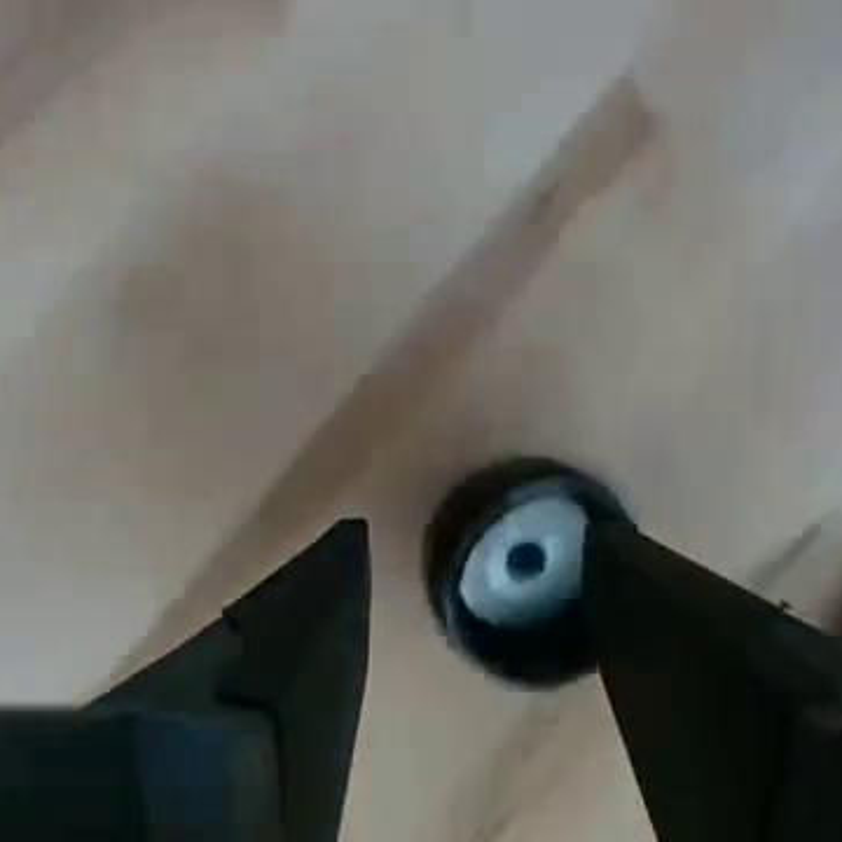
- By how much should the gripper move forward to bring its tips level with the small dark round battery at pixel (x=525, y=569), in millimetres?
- 13 mm.
